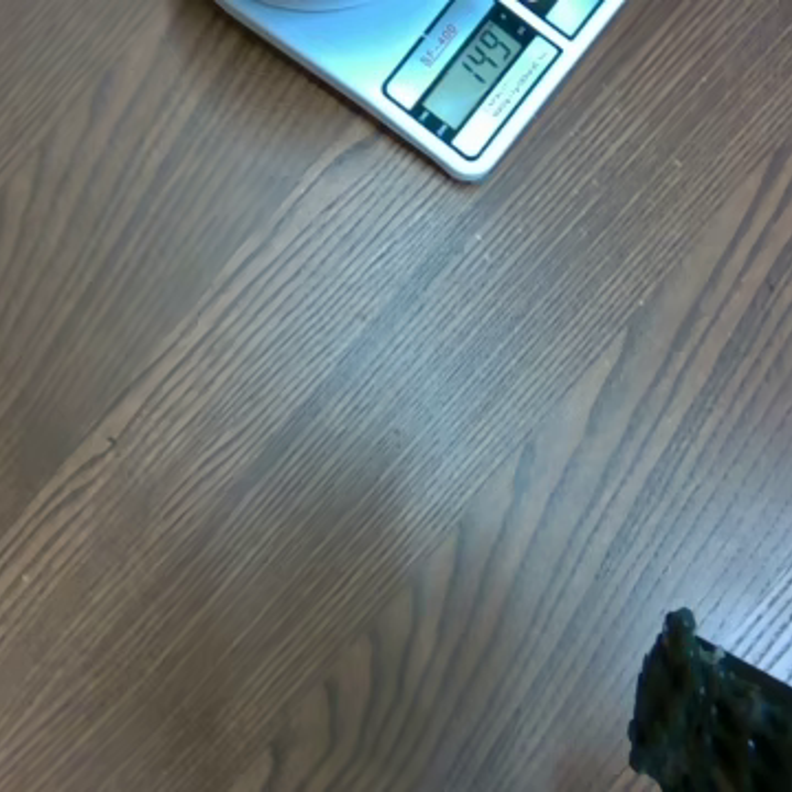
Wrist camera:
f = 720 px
Check the distance from my fingertips to the scale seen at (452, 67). [cm] Number only. Answer: 30.7
